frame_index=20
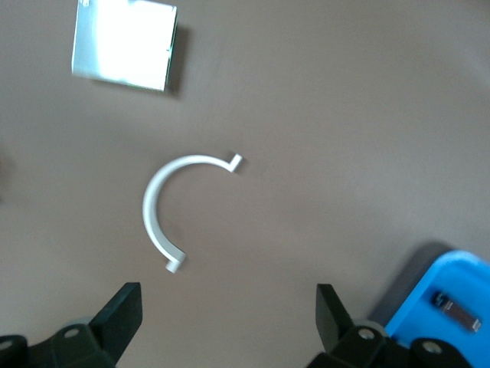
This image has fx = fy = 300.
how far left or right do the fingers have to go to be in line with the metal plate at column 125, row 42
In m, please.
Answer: left by 0.149 metres
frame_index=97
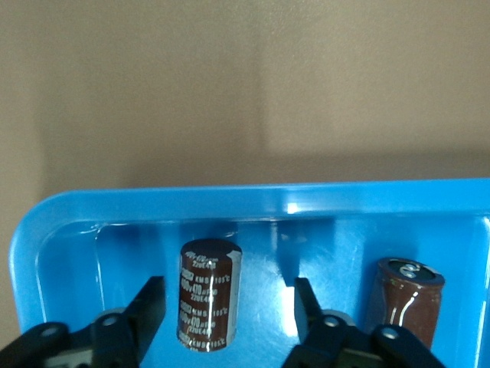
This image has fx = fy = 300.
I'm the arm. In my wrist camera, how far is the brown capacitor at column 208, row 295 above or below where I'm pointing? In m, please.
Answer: up by 0.017 metres
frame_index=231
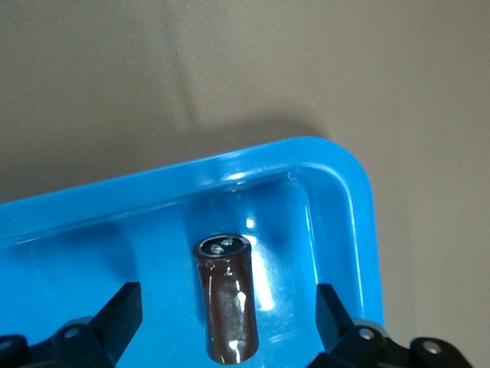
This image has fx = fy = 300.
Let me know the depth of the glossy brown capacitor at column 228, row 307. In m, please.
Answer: 0.143 metres
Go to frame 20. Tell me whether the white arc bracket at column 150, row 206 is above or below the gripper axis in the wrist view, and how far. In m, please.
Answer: up by 0.010 metres
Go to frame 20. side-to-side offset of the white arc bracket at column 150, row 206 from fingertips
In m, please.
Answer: left by 0.132 metres
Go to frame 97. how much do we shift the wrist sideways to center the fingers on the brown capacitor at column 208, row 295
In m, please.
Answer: left by 0.007 metres
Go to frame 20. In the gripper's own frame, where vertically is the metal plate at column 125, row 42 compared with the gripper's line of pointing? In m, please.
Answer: up by 0.230 metres
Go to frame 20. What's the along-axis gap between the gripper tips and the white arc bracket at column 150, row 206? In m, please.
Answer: 0.270 metres
